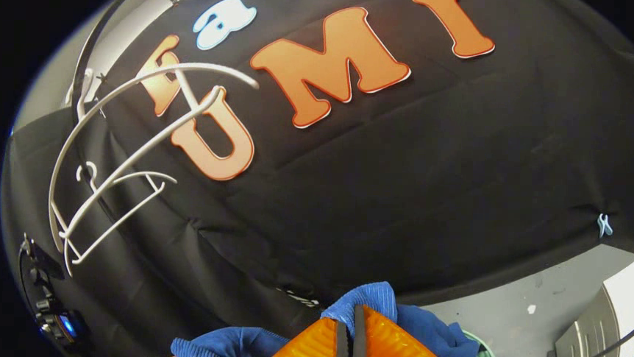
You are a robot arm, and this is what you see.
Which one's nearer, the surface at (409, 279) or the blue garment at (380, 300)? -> blue garment at (380, 300)
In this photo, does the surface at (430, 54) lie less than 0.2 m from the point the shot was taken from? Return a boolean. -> false
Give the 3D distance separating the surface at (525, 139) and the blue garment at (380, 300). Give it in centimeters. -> 79.3
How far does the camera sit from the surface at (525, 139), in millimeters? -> 541
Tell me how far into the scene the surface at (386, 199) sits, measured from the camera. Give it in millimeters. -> 758
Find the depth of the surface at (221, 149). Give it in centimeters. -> 78.2
